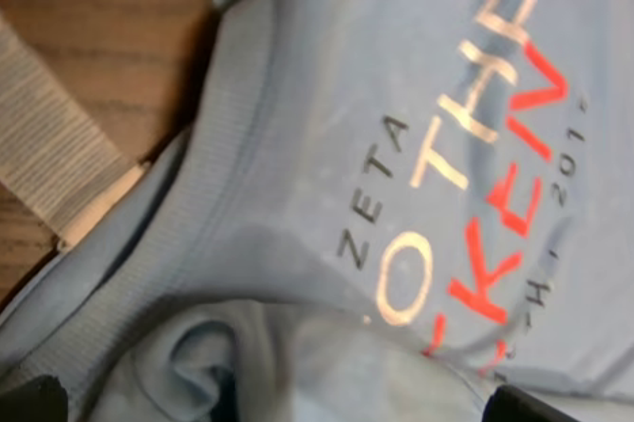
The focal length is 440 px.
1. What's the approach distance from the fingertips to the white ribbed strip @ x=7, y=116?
roughly 1.4 inches
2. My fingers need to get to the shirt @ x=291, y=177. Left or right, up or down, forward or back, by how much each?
right 0.2 inches; up 1.1 inches; forward 2.8 inches
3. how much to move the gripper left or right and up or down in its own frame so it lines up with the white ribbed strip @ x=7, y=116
left 2.5 inches; up 2.1 inches
